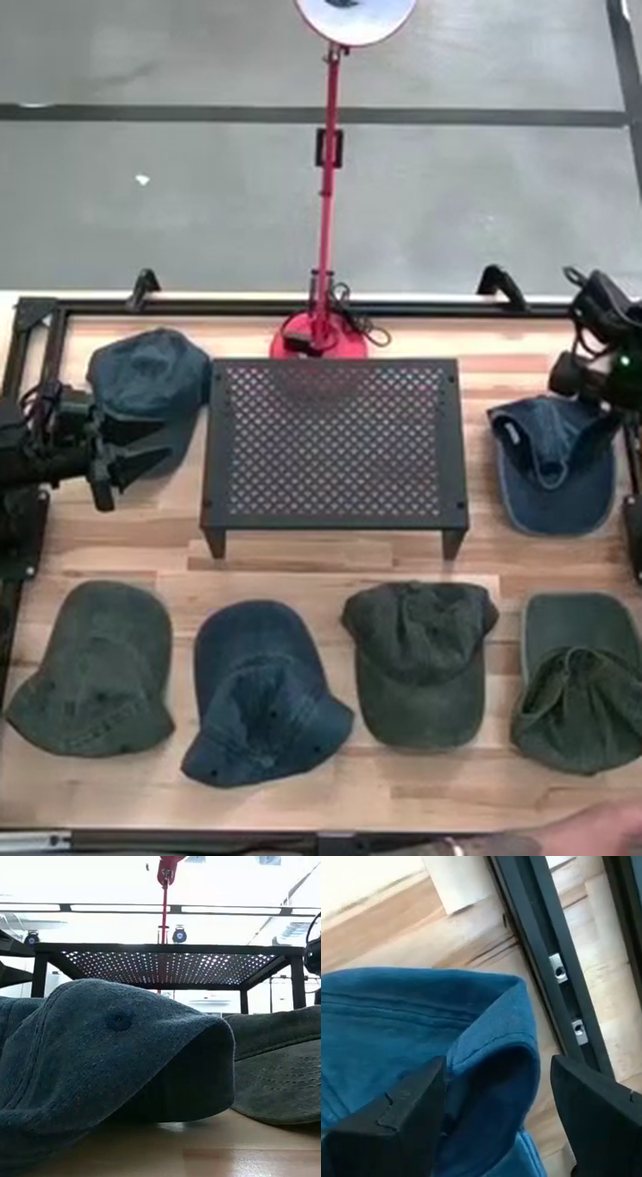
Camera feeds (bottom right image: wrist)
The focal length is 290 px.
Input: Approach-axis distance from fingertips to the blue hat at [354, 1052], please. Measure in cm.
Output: Still 3.2 cm.
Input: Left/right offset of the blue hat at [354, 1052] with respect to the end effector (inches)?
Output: That's 2.8 in left.
